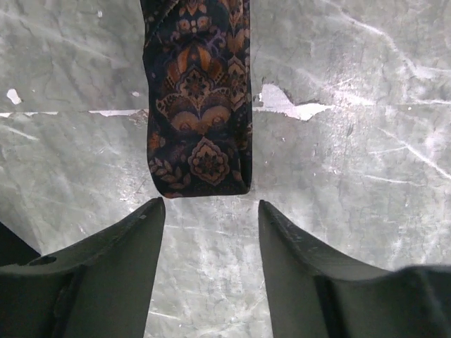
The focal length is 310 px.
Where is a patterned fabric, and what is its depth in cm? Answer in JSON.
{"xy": [196, 49], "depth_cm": 11.2}
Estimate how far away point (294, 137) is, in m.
0.150
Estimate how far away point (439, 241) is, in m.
0.172
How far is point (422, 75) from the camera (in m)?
0.136
